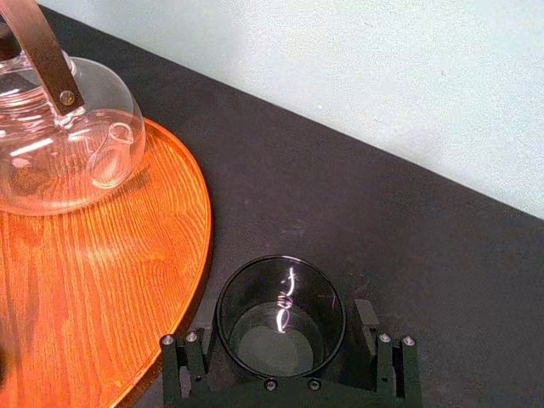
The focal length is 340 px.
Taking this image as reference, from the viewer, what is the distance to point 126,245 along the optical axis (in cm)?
25.8

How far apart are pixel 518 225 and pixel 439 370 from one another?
6.16 inches

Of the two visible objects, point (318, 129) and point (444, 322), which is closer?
point (444, 322)

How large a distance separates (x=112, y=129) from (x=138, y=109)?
0.201 ft

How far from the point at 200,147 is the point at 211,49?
14.0 centimetres

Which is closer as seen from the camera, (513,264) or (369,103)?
(513,264)

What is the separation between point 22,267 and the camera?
9.57 inches

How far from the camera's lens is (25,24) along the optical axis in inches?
7.05

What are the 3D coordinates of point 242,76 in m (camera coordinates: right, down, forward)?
(-0.037, -0.156, 0.395)

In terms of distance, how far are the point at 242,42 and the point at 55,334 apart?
0.321 meters

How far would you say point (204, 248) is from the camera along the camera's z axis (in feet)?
0.825

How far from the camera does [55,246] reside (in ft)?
0.839

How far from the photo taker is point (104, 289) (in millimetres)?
234

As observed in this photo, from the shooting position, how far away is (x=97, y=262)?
248 millimetres

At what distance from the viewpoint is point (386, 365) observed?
143 millimetres

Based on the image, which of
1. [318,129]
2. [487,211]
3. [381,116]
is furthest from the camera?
[318,129]

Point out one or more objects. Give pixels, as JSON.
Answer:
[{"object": "glass", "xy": [280, 294]}]

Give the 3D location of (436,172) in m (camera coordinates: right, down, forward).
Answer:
(0.160, -0.037, 0.328)
